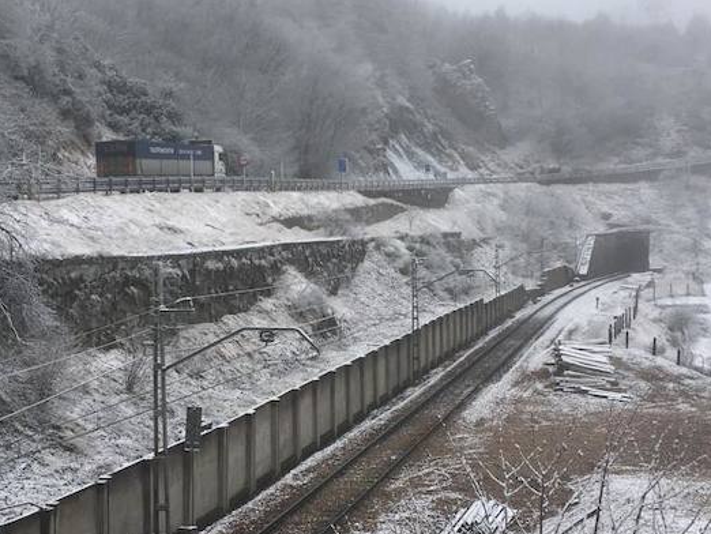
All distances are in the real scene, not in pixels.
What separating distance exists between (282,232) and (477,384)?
18400 millimetres

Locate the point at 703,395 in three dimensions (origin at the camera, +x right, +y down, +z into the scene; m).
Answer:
(15.40, 5.70, 39.62)

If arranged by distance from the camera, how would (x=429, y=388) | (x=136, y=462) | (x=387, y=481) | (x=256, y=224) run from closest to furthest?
(x=136, y=462) < (x=387, y=481) < (x=429, y=388) < (x=256, y=224)

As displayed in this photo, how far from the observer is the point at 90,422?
25941 mm

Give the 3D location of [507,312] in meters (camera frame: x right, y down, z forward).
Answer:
(11.26, 3.39, 65.95)

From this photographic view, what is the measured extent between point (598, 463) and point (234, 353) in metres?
16.4

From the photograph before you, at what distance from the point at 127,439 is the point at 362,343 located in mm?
20469

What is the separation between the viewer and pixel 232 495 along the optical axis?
2554 cm

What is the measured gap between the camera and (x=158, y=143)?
176 feet

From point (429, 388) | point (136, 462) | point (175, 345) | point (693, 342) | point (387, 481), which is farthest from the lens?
point (693, 342)

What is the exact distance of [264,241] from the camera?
156 ft

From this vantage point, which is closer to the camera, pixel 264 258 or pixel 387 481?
pixel 387 481

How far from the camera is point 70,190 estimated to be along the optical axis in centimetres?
4036

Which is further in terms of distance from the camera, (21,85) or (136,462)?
(21,85)

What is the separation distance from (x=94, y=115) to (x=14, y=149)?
22.7 m

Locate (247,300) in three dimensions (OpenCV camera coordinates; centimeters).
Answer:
(-511, 157, 4123)

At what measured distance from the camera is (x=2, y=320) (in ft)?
87.1

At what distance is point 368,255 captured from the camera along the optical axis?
61000 mm

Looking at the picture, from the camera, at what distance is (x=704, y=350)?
60223mm

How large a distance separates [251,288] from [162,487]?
20247 mm

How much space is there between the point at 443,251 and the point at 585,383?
114 ft

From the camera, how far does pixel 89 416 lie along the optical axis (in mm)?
25954

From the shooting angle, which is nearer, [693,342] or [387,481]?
[387,481]
